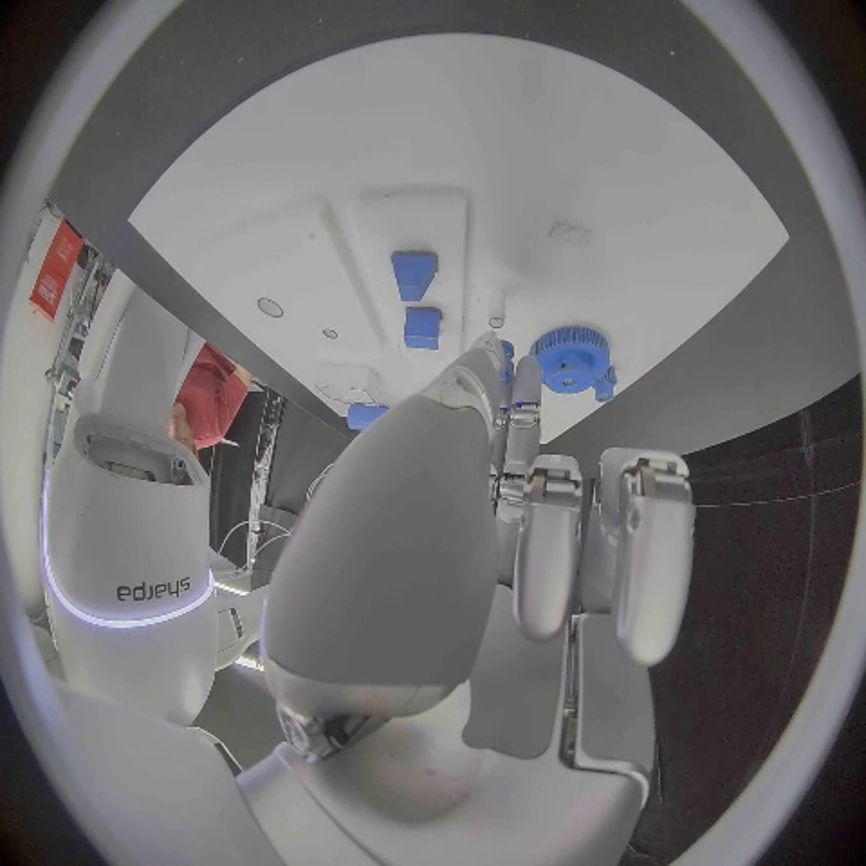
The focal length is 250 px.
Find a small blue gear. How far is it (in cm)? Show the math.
Position in the image: (569, 359)
Opposite edges: (561, 328), (587, 388)
Size in pixels = sqrt((587 - 561)^2 + (388 - 328)^2) = 65 px
True size: about 4.3 cm
Depth = focal length * true size / size in pixels = 250 * 4.3 / 65 = 16.5 cm
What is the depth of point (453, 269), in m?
0.115
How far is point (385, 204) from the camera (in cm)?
9.2
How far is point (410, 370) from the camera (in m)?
0.235
